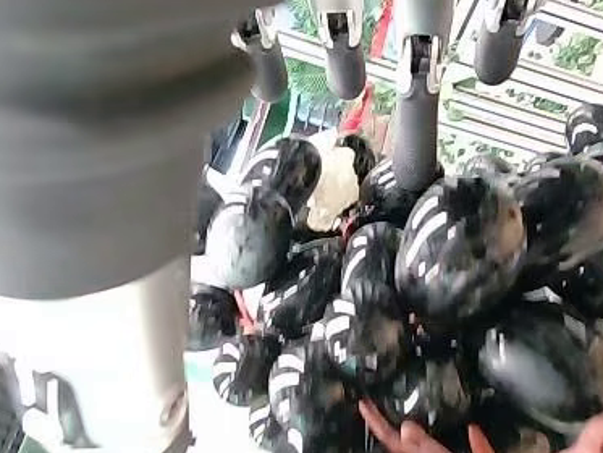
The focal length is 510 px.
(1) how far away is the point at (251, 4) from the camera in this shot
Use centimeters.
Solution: About 6.3 cm.
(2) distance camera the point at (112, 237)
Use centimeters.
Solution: It's roughly 6.6 cm from the lens.
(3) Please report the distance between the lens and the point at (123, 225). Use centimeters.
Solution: 6.6 cm or so.
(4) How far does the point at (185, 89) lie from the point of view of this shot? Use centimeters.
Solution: About 6.2 cm from the camera.
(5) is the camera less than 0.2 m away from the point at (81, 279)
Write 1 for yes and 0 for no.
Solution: 1
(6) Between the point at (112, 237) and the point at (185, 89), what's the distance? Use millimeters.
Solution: approx 20 mm
